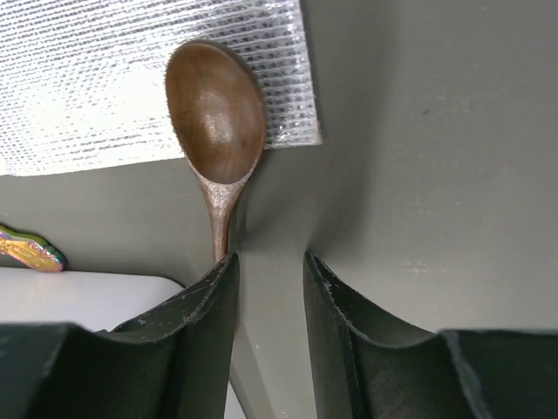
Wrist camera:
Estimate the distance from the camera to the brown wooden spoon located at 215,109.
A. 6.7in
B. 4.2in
B
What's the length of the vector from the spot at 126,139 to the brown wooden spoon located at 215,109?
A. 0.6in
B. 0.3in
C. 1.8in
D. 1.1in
C
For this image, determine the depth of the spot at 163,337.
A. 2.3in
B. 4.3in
A
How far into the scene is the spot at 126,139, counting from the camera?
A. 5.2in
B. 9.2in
A
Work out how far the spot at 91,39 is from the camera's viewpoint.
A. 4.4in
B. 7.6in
A
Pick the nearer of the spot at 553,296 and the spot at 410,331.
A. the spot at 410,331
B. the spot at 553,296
A
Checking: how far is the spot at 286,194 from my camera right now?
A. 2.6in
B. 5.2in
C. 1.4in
B
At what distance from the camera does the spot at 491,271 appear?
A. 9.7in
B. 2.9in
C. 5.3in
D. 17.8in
C
